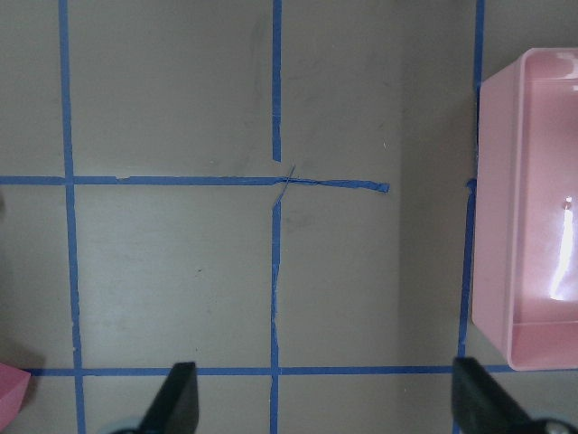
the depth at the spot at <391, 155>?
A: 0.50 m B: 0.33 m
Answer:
A: 0.50 m
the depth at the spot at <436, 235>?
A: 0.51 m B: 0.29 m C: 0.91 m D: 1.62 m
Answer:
A: 0.51 m
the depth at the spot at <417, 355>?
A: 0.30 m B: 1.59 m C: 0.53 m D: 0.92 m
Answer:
C: 0.53 m
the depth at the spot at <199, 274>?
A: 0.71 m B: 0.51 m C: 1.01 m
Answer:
B: 0.51 m
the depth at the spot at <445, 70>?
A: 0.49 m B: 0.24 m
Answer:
A: 0.49 m
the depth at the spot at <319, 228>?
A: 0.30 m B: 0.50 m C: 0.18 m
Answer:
B: 0.50 m
